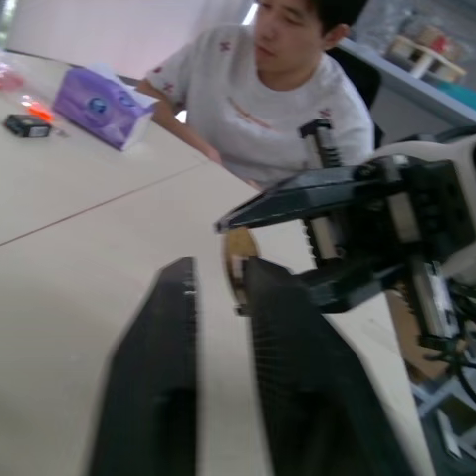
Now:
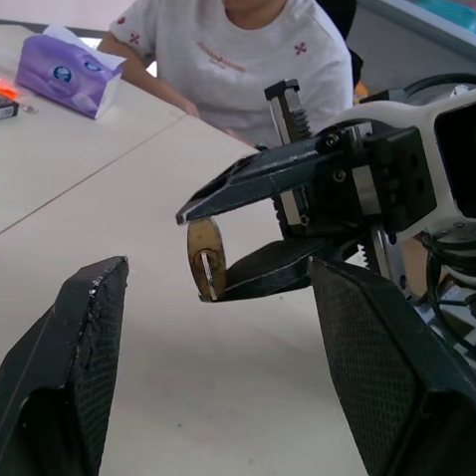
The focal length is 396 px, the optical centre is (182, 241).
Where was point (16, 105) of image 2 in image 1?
[49, 127]
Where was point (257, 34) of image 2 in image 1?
[285, 95]
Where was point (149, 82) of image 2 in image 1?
[177, 127]
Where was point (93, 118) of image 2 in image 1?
[120, 149]
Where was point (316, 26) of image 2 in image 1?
[341, 94]
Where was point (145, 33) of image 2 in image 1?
[179, 83]
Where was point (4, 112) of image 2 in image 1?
[37, 131]
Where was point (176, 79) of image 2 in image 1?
[203, 128]
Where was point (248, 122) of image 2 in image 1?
[268, 177]
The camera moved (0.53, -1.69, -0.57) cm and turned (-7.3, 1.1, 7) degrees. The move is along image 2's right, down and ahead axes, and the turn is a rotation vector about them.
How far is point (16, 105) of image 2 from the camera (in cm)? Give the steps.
Match in image 1: (49, 127)
Lens distortion: small
Without the rotation = (49, 127) rotated by (7.3, -1.1, -7) degrees = (18, 88)
Disparity in y = 88 - 105 = -17 px
Pixels from centre = 88 - 241 = -153 px
Depth = (focal length * move down - pixels from centre * move ahead) / disparity = (396 * (-1.69) - (-153) * (-0.57)) / (-17) = (-669.24 - 87.21) / (-17) = -756.45 / (-17) = 44.5 cm
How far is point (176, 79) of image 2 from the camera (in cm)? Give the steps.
Match in image 1: (203, 128)
Lens distortion: small
Without the rotation = (203, 128) rotated by (7.3, -1.1, -7) degrees = (178, 70)
Disparity in y = 70 - 79 = -9 px, too small to triangulate
Depth ≈ 92.0 cm
